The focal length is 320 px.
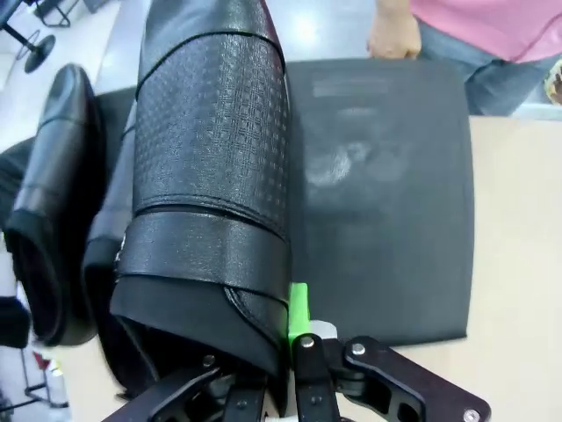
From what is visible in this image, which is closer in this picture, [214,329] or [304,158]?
[214,329]

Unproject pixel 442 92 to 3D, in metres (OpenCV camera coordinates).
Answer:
(0.138, -0.107, 0.240)

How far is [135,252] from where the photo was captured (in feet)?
0.320

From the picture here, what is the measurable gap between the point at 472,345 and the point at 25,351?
193.0cm

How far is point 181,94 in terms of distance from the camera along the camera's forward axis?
4.34 inches

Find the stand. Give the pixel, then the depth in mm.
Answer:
(387,202), 253 mm

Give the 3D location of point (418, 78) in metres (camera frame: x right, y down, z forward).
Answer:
(0.117, -0.119, 0.242)

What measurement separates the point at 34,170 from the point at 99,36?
2112 mm

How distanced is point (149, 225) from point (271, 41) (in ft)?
0.291

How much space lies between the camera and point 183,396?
0.280 ft

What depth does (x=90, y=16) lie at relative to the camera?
5.669ft

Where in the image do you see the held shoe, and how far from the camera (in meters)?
(212, 176), 0.102 meters

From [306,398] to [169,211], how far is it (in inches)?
2.82

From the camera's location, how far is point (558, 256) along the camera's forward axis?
30.1 cm

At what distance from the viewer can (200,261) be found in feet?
0.307

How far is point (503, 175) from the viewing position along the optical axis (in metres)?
0.329

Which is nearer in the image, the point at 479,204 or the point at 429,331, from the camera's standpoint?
the point at 429,331

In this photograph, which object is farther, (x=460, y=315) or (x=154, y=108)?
(x=460, y=315)

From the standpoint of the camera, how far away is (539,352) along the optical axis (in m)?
0.283
